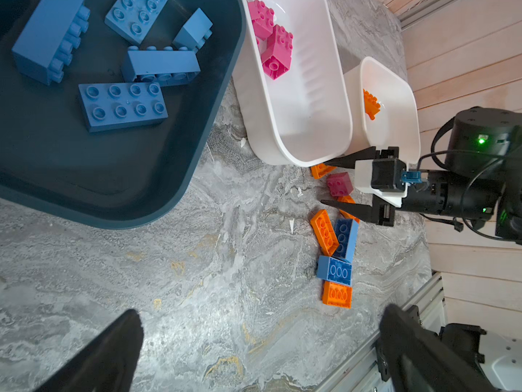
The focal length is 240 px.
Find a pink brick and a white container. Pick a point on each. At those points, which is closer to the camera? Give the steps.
Pink brick: at (276, 59), depth ≈ 32.5 cm
White container: at (295, 110), depth ≈ 37.8 cm
Depths: 32.5 < 37.8
Closer: pink brick
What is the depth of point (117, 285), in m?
0.21
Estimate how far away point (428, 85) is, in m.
0.73
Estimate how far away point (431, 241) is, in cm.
74.0
